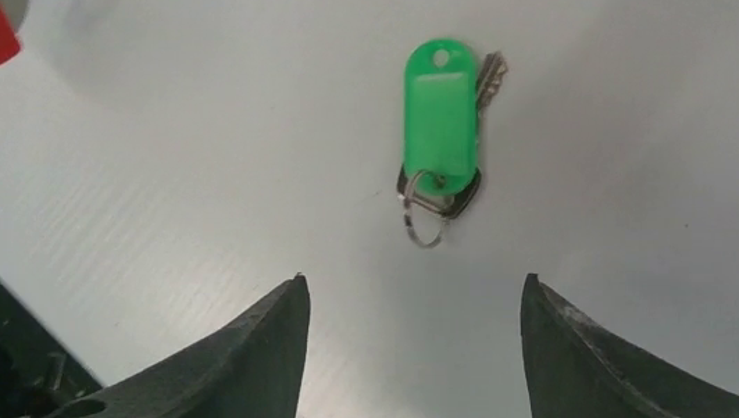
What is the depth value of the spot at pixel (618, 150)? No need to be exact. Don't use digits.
one hundred seventy-four millimetres
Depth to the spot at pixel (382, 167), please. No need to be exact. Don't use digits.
one hundred ninety-one millimetres
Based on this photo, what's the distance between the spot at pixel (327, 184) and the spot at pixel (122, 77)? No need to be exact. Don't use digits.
eighty-five millimetres
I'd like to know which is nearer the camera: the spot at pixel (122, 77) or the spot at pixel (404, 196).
the spot at pixel (404, 196)
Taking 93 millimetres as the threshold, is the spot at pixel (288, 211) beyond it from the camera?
yes
